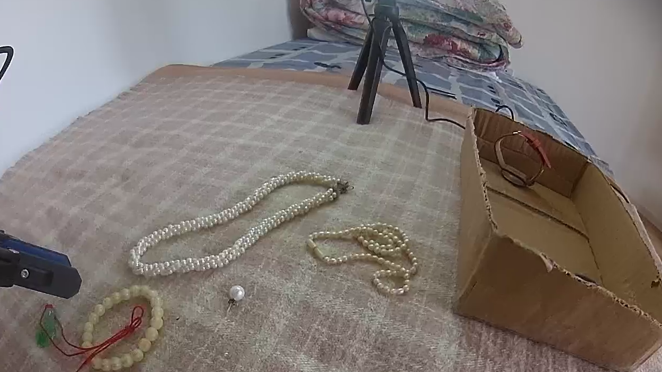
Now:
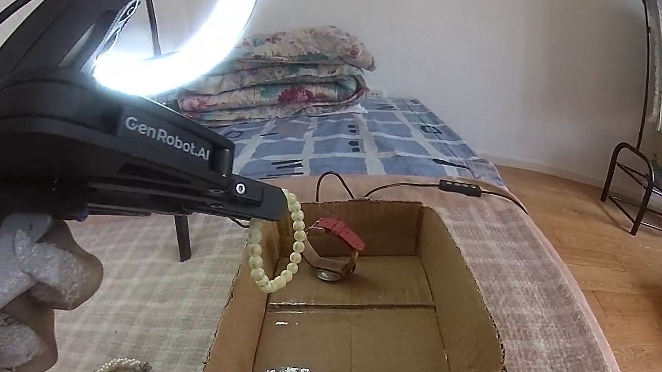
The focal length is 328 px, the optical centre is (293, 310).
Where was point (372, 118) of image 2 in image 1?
[506, 88]
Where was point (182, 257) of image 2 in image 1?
[361, 121]
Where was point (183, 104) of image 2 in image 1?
[328, 14]
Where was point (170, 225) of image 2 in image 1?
[341, 96]
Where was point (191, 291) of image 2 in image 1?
[385, 145]
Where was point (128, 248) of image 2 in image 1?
[296, 100]
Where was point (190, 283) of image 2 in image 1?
[383, 139]
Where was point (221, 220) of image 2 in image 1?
[397, 107]
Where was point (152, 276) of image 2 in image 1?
[332, 124]
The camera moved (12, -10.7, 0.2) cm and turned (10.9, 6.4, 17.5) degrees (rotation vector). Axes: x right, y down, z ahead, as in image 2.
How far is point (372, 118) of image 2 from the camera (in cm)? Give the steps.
Same point in image 1: (506, 88)
Lens distortion: too large to triangulate
Depth ~ 88.5 cm
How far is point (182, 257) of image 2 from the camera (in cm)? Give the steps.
Same point in image 1: (361, 121)
Lens distortion: too large to triangulate
Depth ~ 38.3 cm
